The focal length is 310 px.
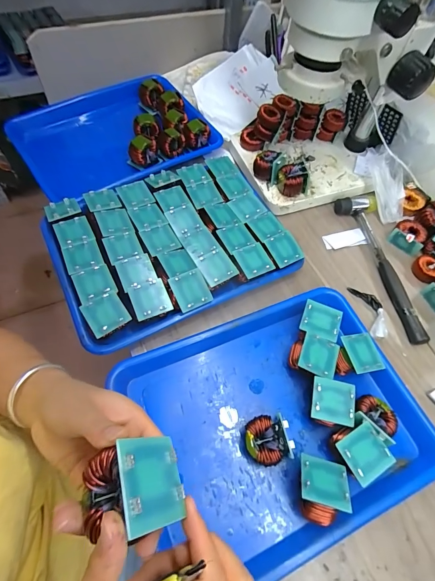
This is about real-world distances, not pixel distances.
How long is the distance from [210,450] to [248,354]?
122mm

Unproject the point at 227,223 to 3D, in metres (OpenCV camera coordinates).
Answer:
(0.015, -0.099, 0.464)

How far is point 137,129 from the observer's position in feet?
1.87

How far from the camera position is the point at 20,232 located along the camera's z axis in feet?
4.71

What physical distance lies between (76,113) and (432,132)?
26.16 inches

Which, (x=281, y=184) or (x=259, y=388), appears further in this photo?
(x=281, y=184)

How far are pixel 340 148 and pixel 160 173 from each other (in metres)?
0.36

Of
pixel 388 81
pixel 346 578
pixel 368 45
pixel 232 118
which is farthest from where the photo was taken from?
pixel 232 118

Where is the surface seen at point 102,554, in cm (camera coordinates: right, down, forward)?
(-5.3, 12.1, 14.3)

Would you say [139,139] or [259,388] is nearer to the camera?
[259,388]

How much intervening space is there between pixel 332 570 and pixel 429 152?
0.60 metres

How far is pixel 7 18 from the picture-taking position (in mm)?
1256

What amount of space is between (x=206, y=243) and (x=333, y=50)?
0.28 m

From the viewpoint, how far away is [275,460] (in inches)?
12.78

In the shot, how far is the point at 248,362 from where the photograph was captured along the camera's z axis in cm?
40.7

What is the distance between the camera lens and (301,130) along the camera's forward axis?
0.59m

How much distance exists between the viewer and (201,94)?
620mm

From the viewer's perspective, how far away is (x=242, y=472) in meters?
0.34

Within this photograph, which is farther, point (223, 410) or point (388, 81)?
point (388, 81)

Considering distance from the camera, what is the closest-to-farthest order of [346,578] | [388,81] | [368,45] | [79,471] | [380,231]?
[79,471], [346,578], [368,45], [388,81], [380,231]

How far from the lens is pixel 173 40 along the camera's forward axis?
0.64 metres

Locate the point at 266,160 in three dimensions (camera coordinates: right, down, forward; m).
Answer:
(0.083, -0.222, 0.532)

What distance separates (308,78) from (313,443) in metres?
0.47
